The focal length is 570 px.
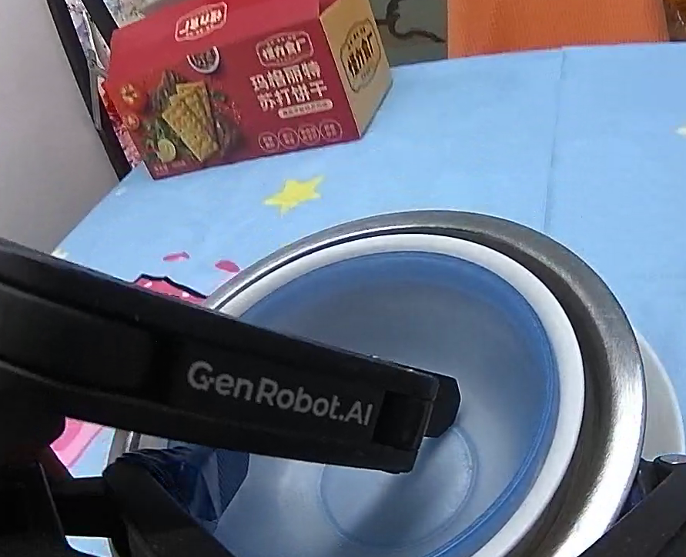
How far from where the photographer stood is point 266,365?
0.267 ft

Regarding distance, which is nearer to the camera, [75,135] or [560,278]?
[560,278]

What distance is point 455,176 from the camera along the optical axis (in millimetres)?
360

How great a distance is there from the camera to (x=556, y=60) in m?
0.46

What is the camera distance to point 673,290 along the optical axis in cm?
22.7

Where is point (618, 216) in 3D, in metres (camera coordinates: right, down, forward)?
(0.144, -0.033, 0.277)

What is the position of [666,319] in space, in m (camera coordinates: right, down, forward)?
(0.137, 0.017, 0.217)

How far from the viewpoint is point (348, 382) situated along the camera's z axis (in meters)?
0.09

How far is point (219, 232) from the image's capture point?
407 mm

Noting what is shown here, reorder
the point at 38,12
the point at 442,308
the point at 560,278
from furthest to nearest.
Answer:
the point at 38,12
the point at 442,308
the point at 560,278

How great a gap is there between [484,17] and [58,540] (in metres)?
0.95

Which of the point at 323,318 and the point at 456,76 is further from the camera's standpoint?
the point at 456,76

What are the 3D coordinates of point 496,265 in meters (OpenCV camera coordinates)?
(0.037, -0.003, 0.136)

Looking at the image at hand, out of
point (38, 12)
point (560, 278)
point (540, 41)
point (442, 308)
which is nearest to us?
point (560, 278)

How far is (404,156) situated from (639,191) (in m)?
0.17

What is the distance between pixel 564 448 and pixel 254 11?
412 millimetres

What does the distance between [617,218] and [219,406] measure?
10.20 inches

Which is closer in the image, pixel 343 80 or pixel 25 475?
pixel 25 475

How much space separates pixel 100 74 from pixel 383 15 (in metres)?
1.00

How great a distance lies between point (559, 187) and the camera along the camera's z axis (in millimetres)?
314

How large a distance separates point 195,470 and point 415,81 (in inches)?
18.72

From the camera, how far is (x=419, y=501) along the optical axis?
0.14 metres

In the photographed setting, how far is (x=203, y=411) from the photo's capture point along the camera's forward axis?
77 millimetres
